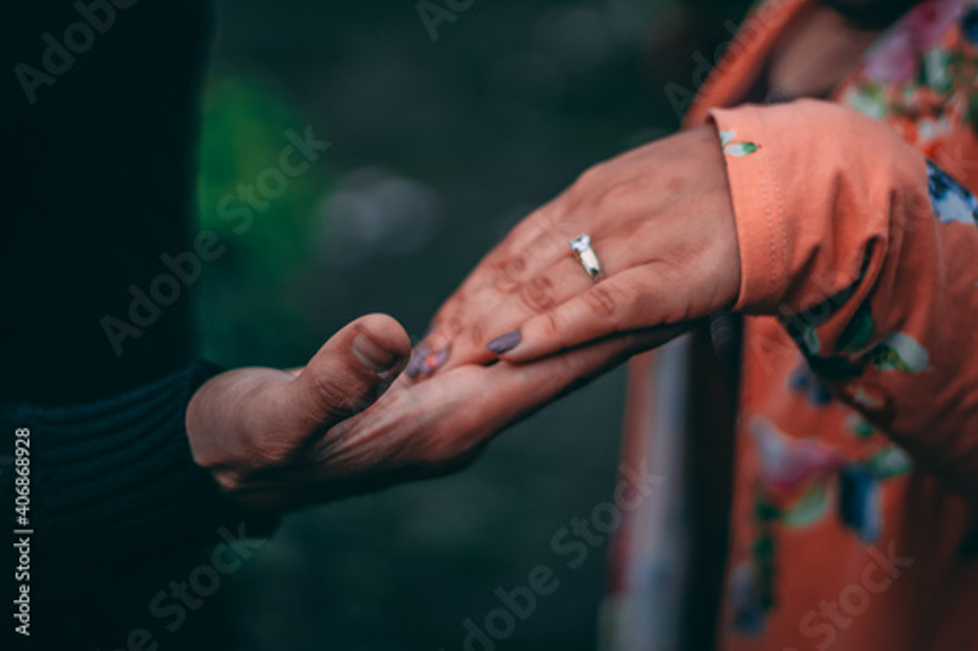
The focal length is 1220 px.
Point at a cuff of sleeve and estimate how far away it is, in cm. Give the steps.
Position in the image: (754, 208)
Edges: (740, 108), (769, 311)
Size in pixels = sqrt((769 - 740)^2 + (311 - 108)^2) = 205 px
Real size: about 9.0 cm
Depth = focal length * real size / size in pixels = 1220 * 9.0 / 205 = 53.6 cm
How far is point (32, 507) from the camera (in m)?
0.55
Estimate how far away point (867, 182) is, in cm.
52.6
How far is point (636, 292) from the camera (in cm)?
54.8
